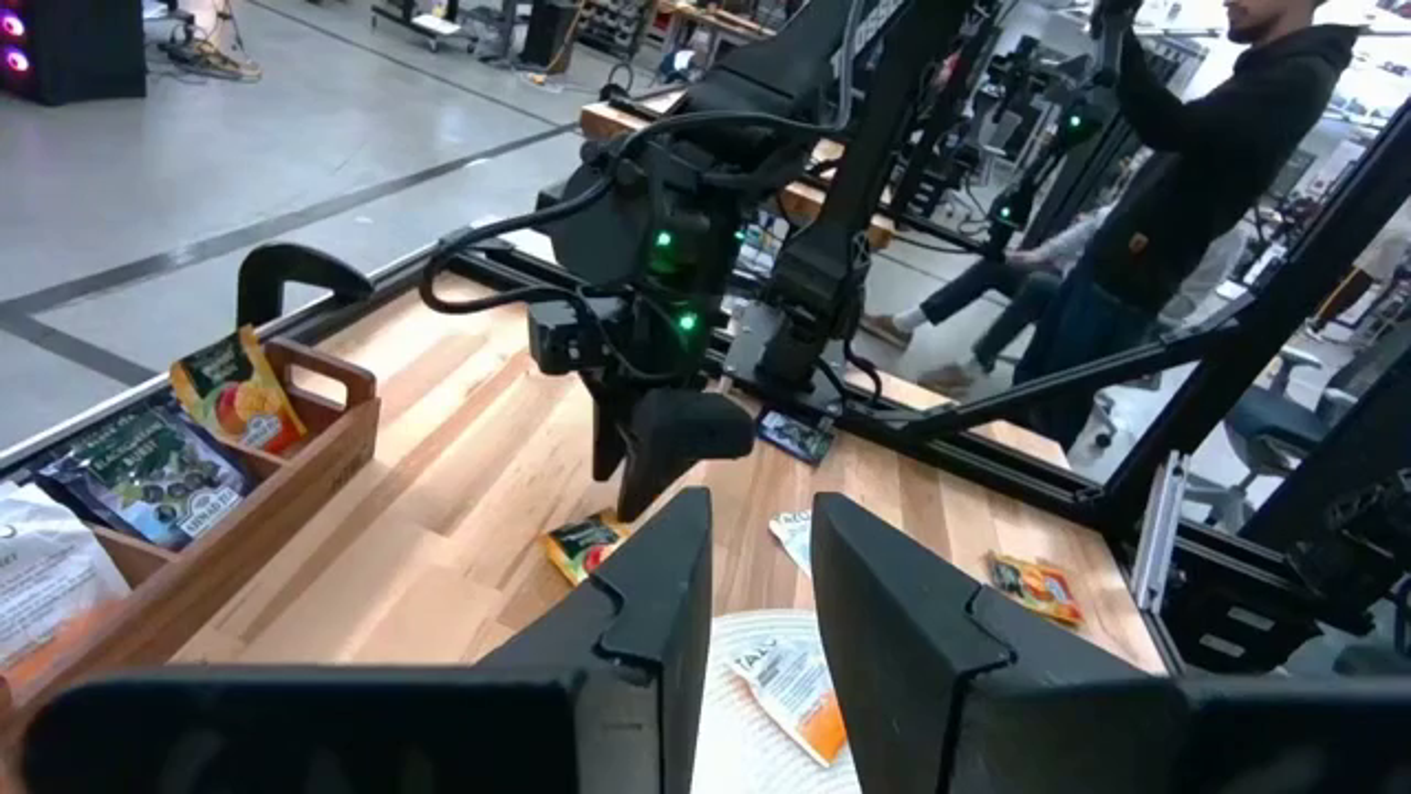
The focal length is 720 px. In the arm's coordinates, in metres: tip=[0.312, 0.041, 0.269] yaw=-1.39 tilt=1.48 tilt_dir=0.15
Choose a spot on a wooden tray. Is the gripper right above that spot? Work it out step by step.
Wooden tray: at (188, 581)
Spot straight below the gripper: below the image
Gap right in the image ~ -0.186 m
Gap up in the image ~ 0.159 m
Image right, in the arm's axes = (cos(yaw), sin(yaw)) = (cos(-1.39), sin(-1.39)) = (0.180, -0.984)
Image up, in the arm's axes = (-sin(yaw), cos(yaw)) = (0.984, 0.180)
Move = gap right * image right + gap up * image up = -0.186 * (0.180, -0.984) + 0.159 * (0.984, 0.180) = (0.123, 0.212) m
Target = tip + move = (0.312, 0.041) + (0.123, 0.212) = (0.435, 0.253) m
Distance to move = sqrt(0.123**2 + 0.212**2) = 0.245 m
Lined up (within 0.02 m)? 0.245 >= 0.02, so no
